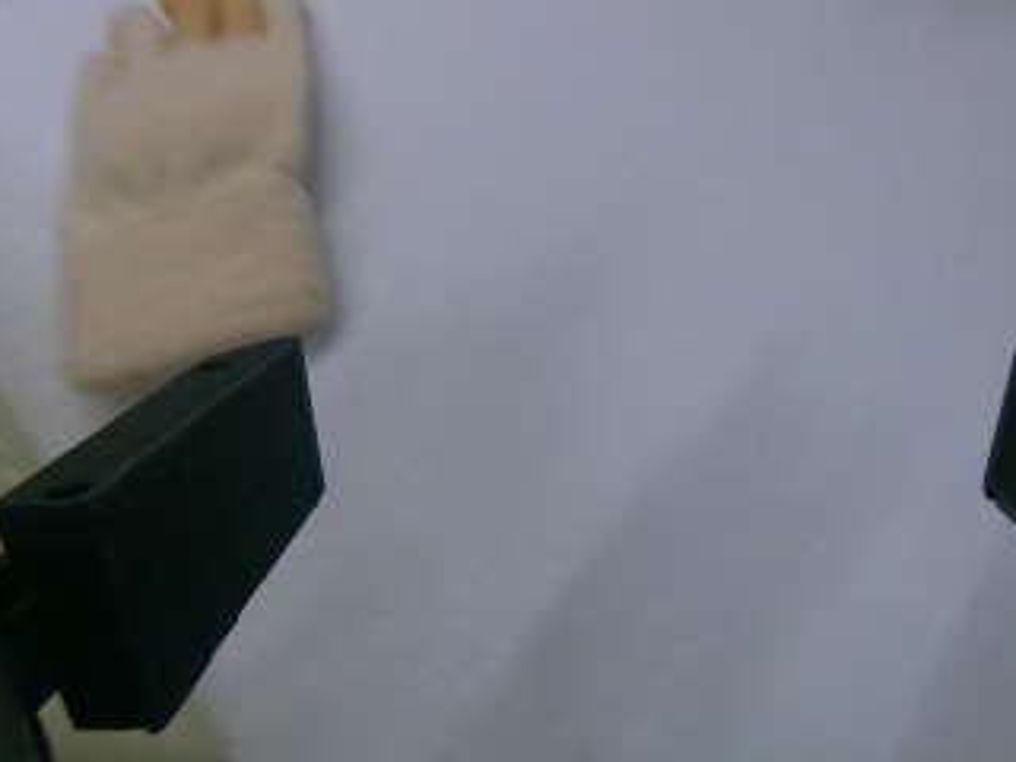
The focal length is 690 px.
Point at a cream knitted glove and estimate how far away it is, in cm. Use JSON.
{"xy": [188, 223], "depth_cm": 19.7}
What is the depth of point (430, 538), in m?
0.168
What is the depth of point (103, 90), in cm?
22.7
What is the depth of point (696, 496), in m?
0.167
